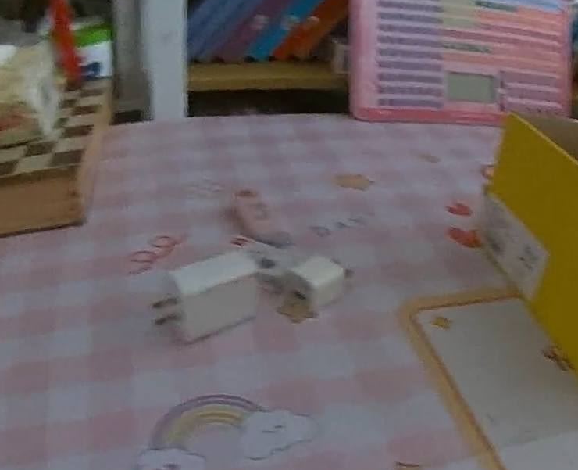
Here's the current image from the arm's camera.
camera-to-spot at pixel (x=164, y=359) distance: 34.3 centimeters.
camera-to-spot at pixel (x=157, y=163) distance: 57.3 centimeters.
camera-to-spot at pixel (x=224, y=428) distance: 29.9 centimeters.
camera-to-spot at pixel (x=576, y=414) distance: 31.0 centimeters.
camera-to-spot at pixel (x=266, y=213) distance: 46.0 centimeters.
camera-to-spot at pixel (x=51, y=103) distance: 52.7 centimeters.
the spot at pixel (x=224, y=428) to the spot at pixel (x=164, y=359) dist: 6.7 centimeters.
range to the spot at pixel (x=109, y=153): 59.6 centimeters.
